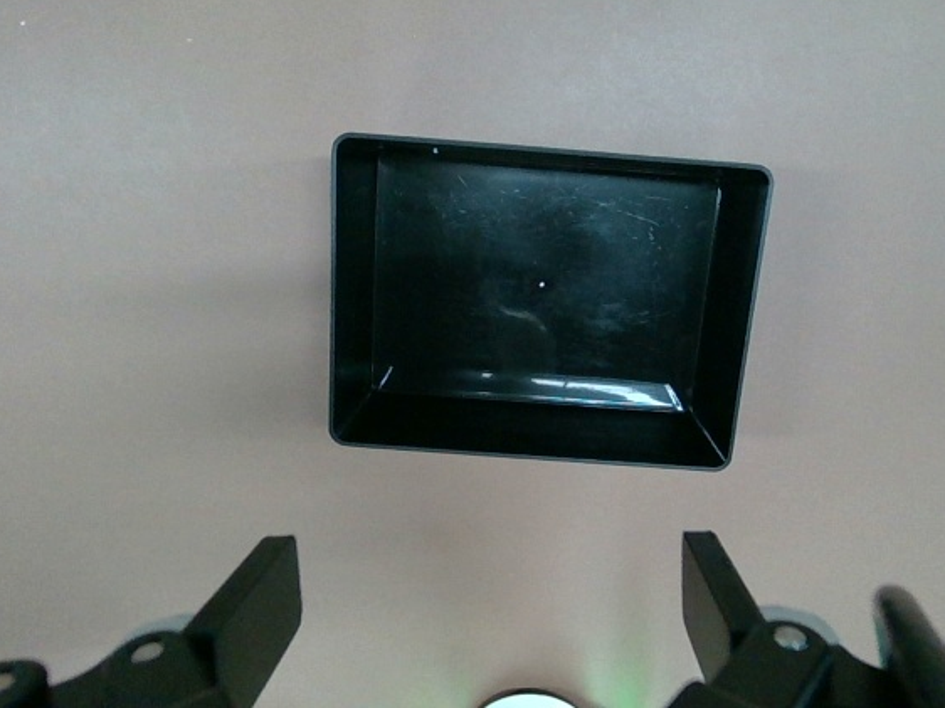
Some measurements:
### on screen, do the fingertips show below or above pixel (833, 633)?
above

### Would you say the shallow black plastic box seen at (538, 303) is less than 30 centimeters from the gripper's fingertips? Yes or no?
no

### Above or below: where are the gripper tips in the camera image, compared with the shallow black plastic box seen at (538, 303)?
below

